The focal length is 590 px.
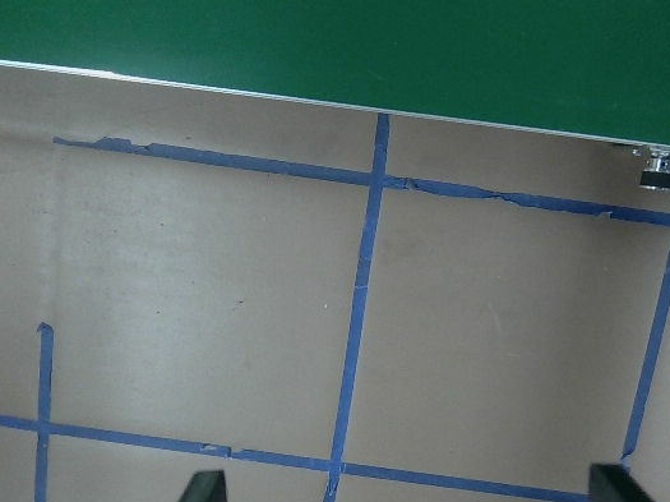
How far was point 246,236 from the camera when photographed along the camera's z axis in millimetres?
470

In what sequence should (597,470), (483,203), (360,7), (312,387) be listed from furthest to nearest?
1. (312,387)
2. (483,203)
3. (360,7)
4. (597,470)

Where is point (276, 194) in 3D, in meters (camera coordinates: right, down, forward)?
(-0.045, -0.043, 0.464)

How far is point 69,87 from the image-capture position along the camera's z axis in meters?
0.461

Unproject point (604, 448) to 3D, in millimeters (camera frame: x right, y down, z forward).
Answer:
(223, 164, 479)

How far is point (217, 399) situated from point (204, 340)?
51mm

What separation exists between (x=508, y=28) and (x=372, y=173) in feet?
0.467

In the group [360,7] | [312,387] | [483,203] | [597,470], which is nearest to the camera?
[597,470]

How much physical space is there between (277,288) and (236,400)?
10.1cm

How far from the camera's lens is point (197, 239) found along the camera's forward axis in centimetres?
47.3

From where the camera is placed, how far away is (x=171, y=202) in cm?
47.0

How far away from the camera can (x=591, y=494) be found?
0.138 m

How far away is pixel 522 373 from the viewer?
0.474m

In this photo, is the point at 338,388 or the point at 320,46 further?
the point at 338,388

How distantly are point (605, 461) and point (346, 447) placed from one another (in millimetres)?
216

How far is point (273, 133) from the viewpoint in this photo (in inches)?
17.99

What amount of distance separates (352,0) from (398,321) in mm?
238

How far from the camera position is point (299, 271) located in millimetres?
472

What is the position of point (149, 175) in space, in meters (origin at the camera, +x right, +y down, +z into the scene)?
(-0.143, -0.058, 0.467)

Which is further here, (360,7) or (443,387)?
(443,387)

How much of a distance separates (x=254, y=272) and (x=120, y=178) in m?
0.126

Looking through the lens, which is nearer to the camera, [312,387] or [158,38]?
[158,38]

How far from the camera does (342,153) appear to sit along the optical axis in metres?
0.456
